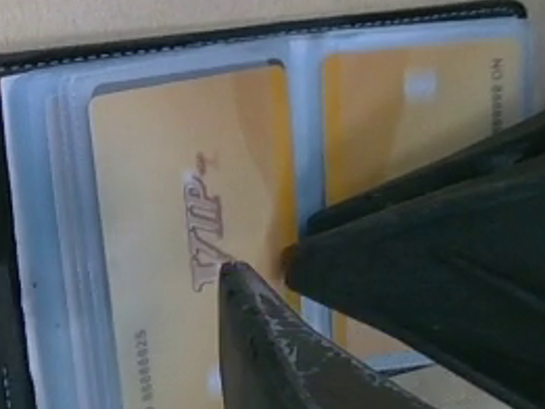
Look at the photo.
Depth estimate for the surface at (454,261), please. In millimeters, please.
approx. 188 mm
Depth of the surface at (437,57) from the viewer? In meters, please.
approx. 0.218 m
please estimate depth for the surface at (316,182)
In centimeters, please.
approx. 21.0 cm
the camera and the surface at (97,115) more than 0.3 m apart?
no
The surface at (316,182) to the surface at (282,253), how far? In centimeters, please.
approx. 2.0 cm
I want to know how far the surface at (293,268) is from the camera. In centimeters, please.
approx. 20.3 cm
